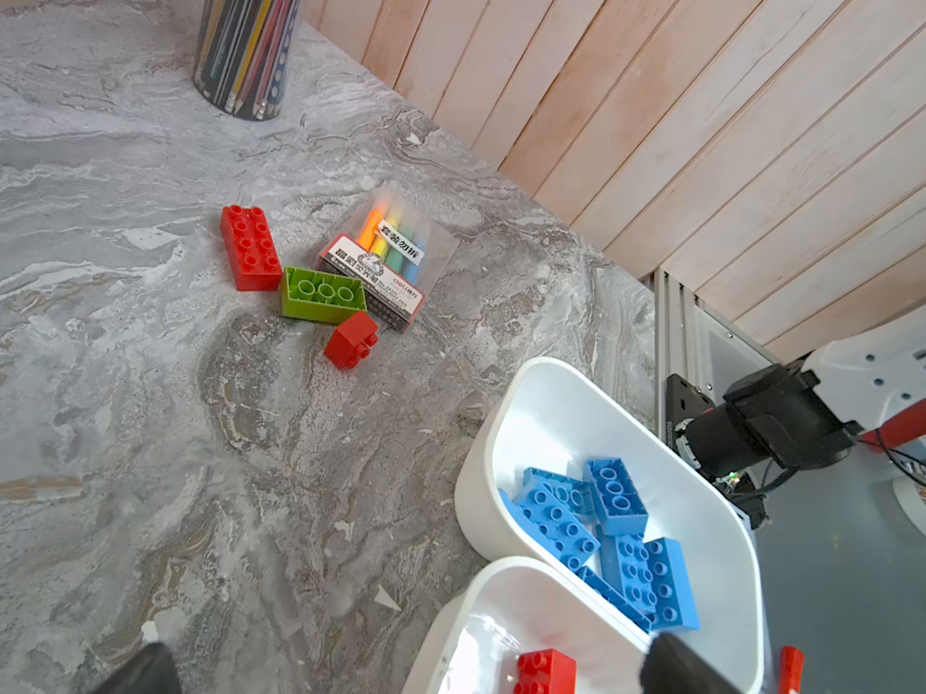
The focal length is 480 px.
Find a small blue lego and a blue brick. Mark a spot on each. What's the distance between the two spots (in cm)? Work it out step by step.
Small blue lego: at (552, 526), depth ≈ 35.5 cm
Blue brick: at (618, 506), depth ≈ 37.9 cm
Offset in the image plane ≈ 6.0 cm
Depth offset = 37.9 − 35.5 = 2.4 cm
Total distance = √(offset in the image plane² + depth offset²) = √(6.0² + 2.4²) = 6.5 cm
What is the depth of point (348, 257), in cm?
41.2
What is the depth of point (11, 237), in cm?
30.7
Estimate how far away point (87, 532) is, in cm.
25.1
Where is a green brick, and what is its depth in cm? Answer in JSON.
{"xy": [325, 298], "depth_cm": 37.4}
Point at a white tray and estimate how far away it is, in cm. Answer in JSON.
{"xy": [557, 423], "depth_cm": 42.5}
